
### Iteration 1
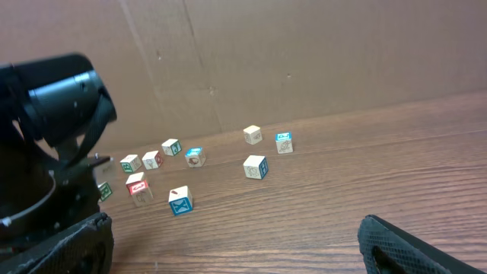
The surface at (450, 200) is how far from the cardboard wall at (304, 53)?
14.9 inches
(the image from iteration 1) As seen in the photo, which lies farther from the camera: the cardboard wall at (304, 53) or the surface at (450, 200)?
the cardboard wall at (304, 53)
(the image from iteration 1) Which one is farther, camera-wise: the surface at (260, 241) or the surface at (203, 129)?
the surface at (203, 129)

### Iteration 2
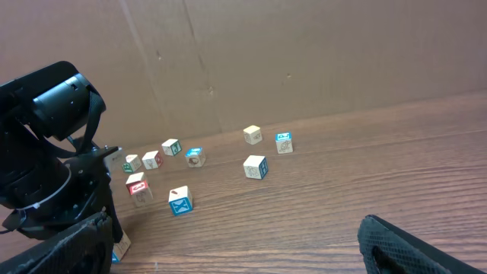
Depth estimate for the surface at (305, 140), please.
20.5 inches
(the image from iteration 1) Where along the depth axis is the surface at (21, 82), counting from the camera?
7.2 inches

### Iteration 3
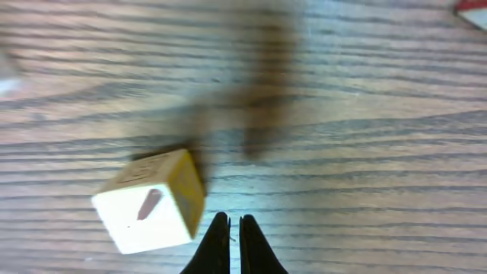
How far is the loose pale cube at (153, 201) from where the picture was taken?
3.6 inches
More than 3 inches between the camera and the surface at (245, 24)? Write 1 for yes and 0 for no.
1

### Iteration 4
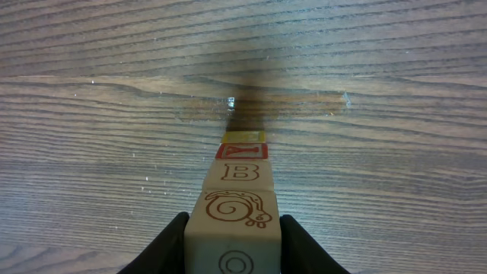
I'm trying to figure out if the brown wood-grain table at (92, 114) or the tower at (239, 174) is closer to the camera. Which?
the tower
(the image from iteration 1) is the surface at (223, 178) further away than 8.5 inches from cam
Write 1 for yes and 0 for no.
1

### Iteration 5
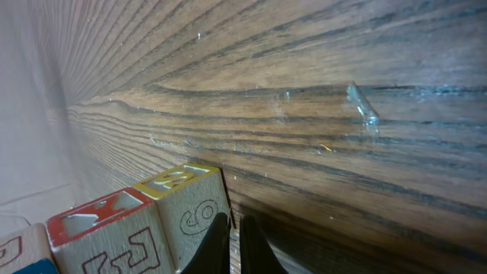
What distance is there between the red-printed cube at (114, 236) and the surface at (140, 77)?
3.7 inches

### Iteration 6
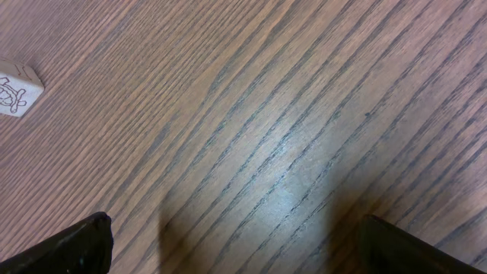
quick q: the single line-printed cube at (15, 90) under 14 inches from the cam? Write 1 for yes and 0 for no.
1
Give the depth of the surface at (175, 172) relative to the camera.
5.0 inches
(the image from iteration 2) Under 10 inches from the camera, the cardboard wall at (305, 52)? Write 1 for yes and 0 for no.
0
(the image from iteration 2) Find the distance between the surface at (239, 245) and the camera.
12.5 inches
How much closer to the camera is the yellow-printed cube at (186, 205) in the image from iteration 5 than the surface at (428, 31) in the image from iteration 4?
2.7 inches
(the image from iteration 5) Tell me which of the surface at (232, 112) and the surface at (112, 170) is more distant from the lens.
the surface at (112, 170)
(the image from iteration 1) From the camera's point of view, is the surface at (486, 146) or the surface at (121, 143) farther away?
the surface at (121, 143)
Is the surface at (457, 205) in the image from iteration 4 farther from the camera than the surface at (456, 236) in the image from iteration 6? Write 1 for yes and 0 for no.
1
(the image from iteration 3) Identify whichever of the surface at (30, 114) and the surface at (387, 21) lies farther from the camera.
the surface at (30, 114)
